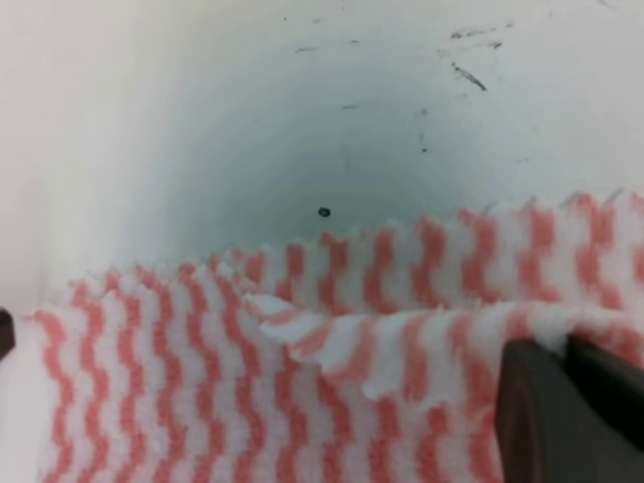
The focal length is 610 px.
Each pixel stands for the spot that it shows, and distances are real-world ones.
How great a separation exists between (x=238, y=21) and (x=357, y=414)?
0.147 meters

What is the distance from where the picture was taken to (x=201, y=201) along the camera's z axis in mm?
211

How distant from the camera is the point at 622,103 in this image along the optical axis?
171 millimetres

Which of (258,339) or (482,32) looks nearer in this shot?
(258,339)

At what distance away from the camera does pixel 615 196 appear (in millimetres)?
166

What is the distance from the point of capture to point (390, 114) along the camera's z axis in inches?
7.62

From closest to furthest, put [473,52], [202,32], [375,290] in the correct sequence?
[375,290]
[473,52]
[202,32]

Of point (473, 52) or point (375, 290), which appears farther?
point (473, 52)

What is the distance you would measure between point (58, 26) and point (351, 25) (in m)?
0.126

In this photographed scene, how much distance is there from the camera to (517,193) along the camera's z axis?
0.576ft

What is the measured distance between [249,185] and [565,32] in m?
0.107

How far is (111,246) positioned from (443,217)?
0.385 feet

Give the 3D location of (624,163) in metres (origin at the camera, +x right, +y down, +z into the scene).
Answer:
(0.085, -0.026, 0.168)

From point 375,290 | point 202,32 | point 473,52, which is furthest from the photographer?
point 202,32

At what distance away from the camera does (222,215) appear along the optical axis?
20.7 centimetres

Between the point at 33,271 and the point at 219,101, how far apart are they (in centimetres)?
9.4

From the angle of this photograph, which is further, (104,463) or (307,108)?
(307,108)

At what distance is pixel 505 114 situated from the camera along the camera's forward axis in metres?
0.181

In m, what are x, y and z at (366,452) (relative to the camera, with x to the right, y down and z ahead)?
(0.013, 0.046, 0.147)

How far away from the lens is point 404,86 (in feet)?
0.636

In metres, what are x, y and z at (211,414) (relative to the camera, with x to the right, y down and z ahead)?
(-0.027, 0.041, 0.165)

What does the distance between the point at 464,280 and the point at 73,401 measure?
0.116 m

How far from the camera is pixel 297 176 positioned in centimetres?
20.1
